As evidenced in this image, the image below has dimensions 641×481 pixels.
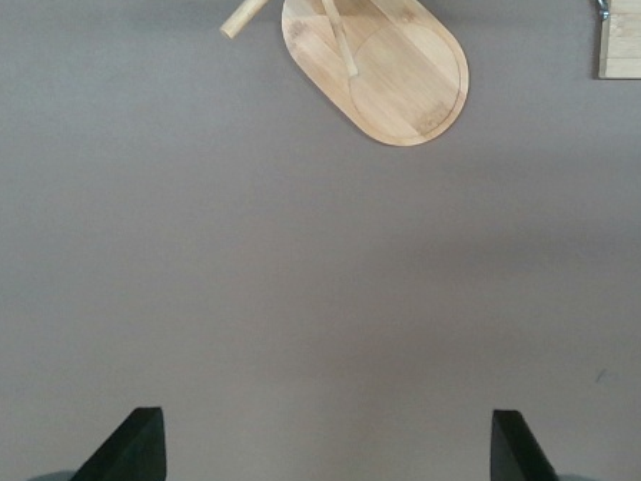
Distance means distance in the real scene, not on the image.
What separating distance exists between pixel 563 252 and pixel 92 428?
59.7cm

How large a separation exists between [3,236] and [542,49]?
2.049 feet

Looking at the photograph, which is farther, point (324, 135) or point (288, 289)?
point (288, 289)

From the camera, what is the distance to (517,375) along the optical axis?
668 mm

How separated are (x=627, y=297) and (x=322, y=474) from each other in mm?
435

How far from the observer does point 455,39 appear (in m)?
0.581

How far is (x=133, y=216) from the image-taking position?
2.052 ft

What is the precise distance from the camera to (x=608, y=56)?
570mm

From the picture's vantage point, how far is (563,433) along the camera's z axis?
686 millimetres

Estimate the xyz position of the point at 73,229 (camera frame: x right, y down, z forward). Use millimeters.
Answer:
(-270, -12, 629)

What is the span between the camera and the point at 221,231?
0.629 meters

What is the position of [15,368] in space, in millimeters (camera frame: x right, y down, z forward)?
(-351, 148, 665)

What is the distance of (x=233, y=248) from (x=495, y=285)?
12.08 inches

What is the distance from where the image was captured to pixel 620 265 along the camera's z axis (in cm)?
63.7

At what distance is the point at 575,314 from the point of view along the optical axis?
0.650 meters

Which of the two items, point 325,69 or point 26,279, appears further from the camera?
point 26,279

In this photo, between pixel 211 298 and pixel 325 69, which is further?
pixel 211 298

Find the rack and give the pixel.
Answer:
(358, 42)
